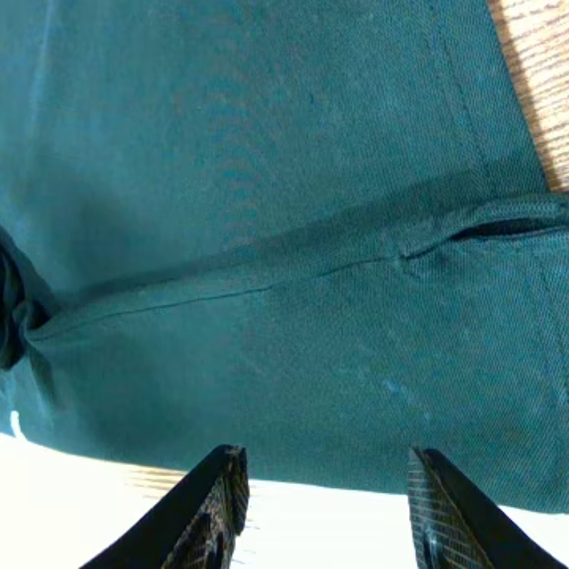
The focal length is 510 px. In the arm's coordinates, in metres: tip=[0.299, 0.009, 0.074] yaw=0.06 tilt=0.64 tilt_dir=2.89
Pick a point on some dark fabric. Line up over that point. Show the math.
Dark fabric: pixel (316, 277)
Going straight down, the gripper lands at: (484, 342)
Error right in the image ≈ -0.067 m
Error up in the image ≈ 0.011 m
Image right, in the arm's axes = (cos(yaw), sin(yaw)) = (cos(0.06), sin(0.06)) = (0.998, 0.060)
Image up, in the arm's axes = (-sin(yaw), cos(yaw)) = (-0.060, 0.998)
Move = error right * image right + error up * image up = -0.067 * (0.998, 0.060) + 0.011 * (-0.060, 0.998) = (-0.068, 0.007) m
New position = tip + move = (0.299, 0.009) + (-0.068, 0.007) = (0.231, 0.016) m
Distance to move = sqrt((-0.068)^2 + 0.007^2) = 0.068 m
Lined up to begin with (within 0.02 m)? 0.068 >= 0.02, so no
